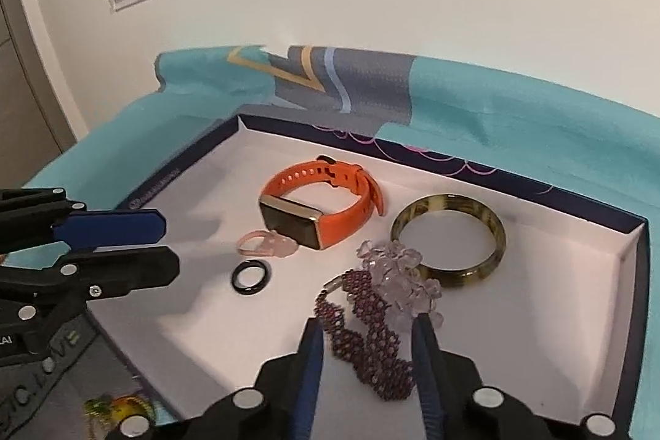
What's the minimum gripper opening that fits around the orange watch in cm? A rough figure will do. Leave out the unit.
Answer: 7
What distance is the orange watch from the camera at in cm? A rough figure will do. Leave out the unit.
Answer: 19
